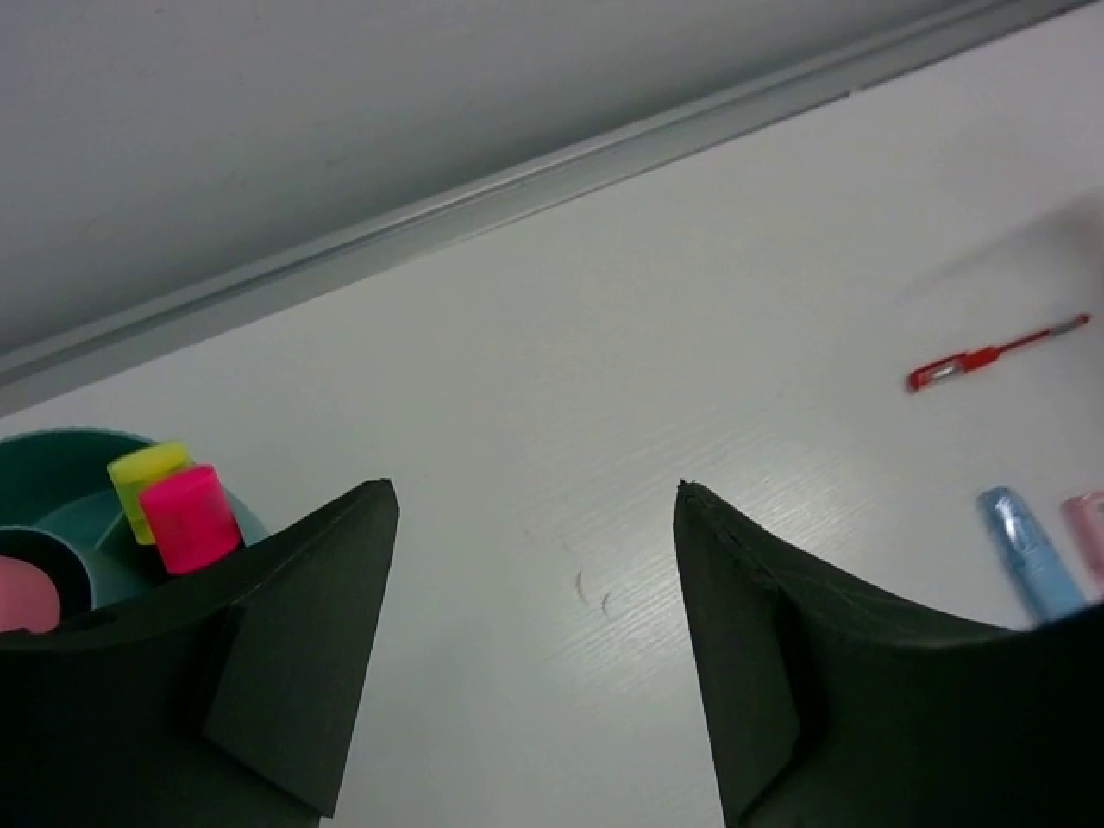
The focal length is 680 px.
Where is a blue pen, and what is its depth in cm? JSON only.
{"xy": [1047, 587], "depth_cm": 37.0}
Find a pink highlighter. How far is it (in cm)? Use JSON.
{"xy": [185, 508], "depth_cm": 23.7}
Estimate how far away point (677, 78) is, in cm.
50.5
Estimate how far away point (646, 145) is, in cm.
49.4
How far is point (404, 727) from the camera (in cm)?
31.8
